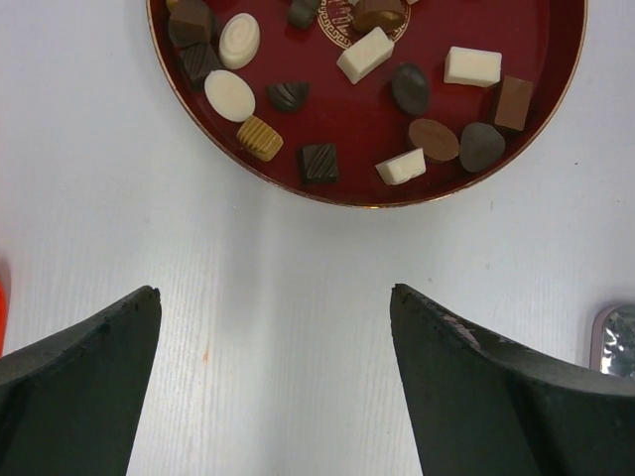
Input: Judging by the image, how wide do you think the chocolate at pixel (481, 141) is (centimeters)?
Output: roughly 3.0cm
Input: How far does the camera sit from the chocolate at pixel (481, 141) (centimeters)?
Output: roughly 28.9cm
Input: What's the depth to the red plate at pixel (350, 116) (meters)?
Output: roughly 0.305m
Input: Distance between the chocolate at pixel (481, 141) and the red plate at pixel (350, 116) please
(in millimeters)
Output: roughly 90mm
